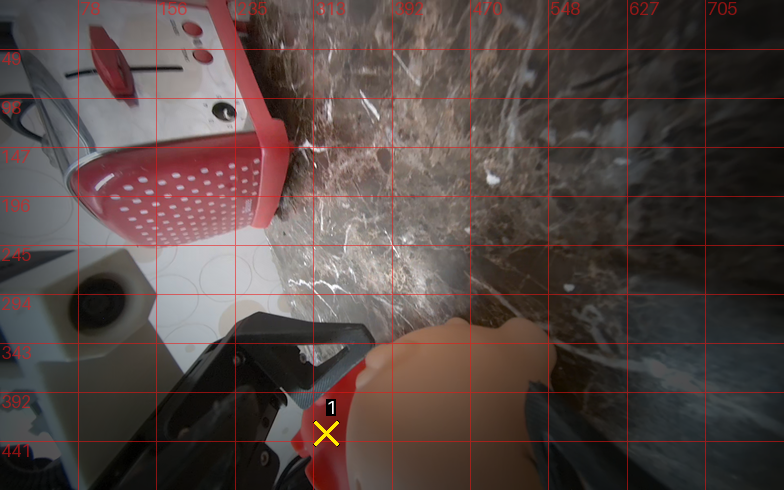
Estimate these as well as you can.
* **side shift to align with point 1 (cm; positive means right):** -5.4
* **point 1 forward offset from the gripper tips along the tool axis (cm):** 7.5
